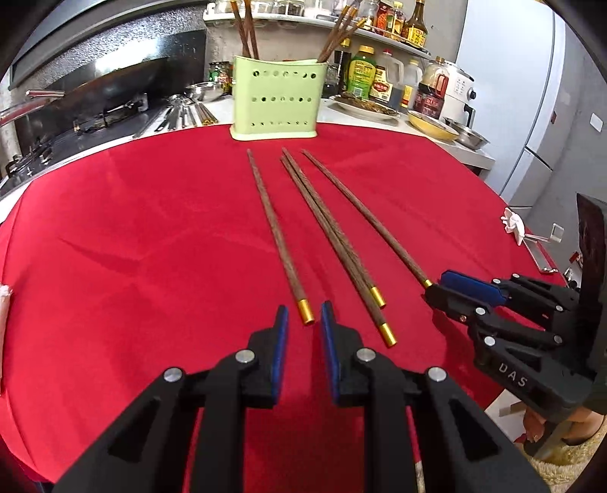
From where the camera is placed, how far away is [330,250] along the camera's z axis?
186 millimetres

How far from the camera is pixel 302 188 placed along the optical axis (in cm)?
23.6

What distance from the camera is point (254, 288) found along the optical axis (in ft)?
0.508

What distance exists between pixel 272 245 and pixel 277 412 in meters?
0.121

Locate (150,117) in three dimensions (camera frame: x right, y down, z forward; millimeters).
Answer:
(-379, -343, 412)

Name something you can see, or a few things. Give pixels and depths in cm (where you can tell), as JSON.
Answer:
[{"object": "wok", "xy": [95, 83]}, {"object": "green perforated holder", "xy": [279, 99], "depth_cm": 28.9}, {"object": "red tablecloth", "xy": [133, 228], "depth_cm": 17.6}]

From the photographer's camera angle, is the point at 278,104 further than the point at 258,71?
Yes

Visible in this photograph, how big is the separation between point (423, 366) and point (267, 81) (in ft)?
1.212

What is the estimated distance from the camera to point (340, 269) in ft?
0.574

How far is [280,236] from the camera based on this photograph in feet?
0.605

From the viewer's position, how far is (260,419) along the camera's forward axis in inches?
3.92

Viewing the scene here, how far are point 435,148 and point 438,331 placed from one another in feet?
1.606

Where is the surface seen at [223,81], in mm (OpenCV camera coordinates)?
(-250, -550, 556)

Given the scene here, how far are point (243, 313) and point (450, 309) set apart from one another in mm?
139

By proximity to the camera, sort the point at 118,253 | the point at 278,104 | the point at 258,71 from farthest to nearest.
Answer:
the point at 278,104, the point at 258,71, the point at 118,253

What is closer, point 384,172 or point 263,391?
point 263,391

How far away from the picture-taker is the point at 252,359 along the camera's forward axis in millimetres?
76

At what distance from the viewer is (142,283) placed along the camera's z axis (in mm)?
142
